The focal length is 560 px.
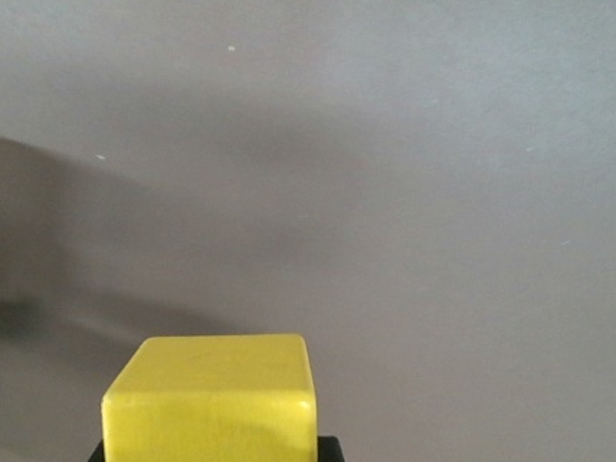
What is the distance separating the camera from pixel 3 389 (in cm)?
57.6

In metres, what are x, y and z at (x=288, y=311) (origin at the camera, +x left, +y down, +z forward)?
(0.018, 0.074, 0.505)

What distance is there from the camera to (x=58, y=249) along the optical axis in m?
0.53

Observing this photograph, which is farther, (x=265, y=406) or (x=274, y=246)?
(x=274, y=246)

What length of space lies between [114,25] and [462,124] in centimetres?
29.9

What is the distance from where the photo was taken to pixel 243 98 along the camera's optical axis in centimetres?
46.7

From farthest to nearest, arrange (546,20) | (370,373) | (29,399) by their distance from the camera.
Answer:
(29,399) → (370,373) → (546,20)

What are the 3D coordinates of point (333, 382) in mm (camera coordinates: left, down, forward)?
(-23, 140, 515)

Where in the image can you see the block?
[210, 416]

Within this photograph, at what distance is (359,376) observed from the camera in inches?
20.07

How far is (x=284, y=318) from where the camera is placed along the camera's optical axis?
50.7 cm

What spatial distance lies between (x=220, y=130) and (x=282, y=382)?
37.4 centimetres

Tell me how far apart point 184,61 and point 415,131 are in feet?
0.65

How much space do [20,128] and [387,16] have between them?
341 millimetres

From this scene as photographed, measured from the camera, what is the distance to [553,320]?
18.60 inches

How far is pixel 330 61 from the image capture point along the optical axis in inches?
17.75

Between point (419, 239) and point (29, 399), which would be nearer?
point (419, 239)

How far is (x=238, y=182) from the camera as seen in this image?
484mm
